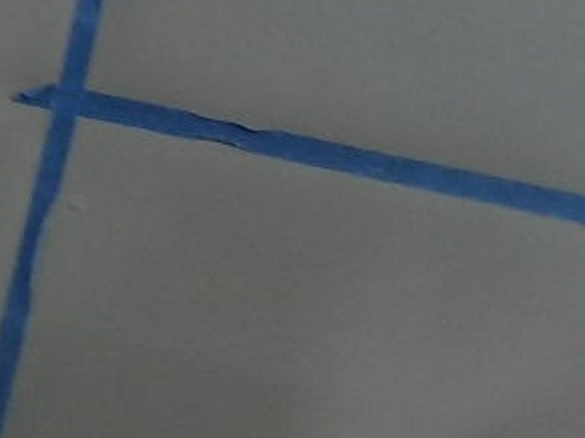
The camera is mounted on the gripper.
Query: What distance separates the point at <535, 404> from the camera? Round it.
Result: ~13 in
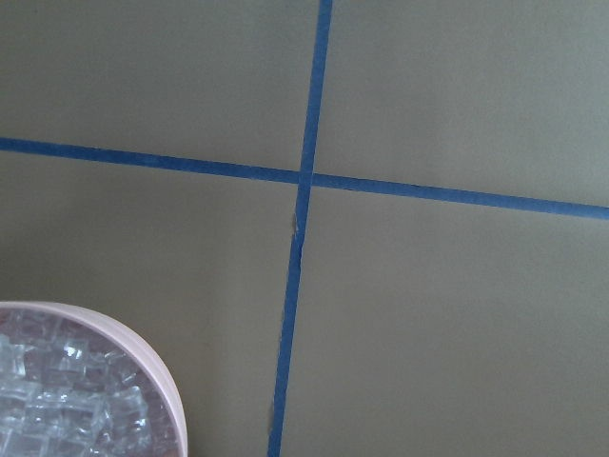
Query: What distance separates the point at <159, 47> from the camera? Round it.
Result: ~13 in
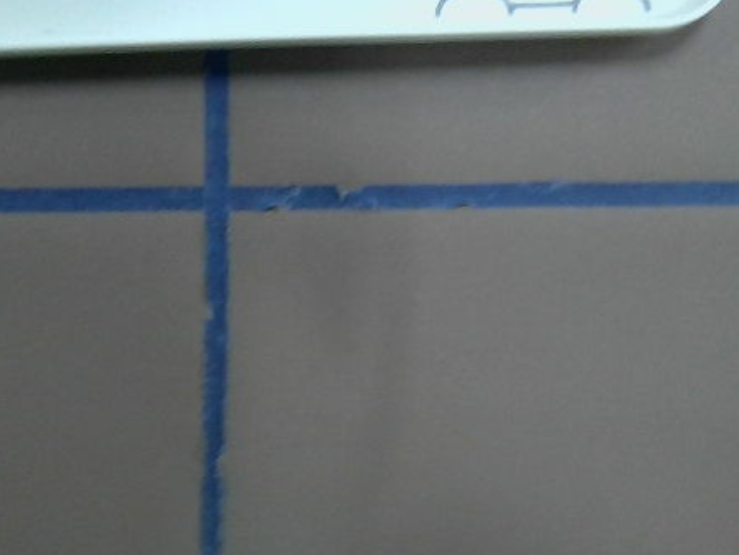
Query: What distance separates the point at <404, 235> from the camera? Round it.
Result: ~12 in
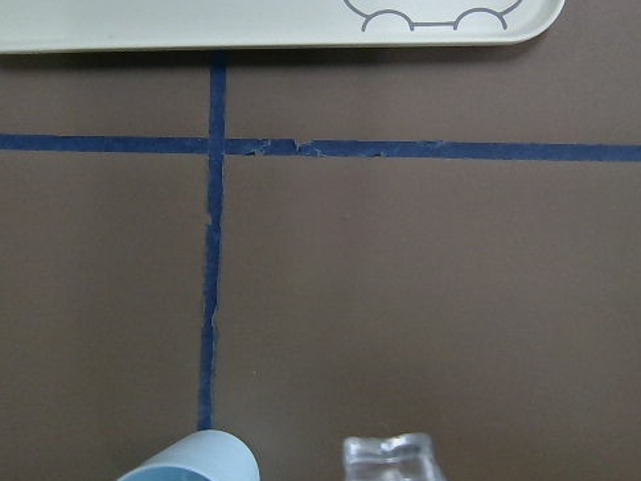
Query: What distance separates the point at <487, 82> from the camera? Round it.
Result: ~14 in
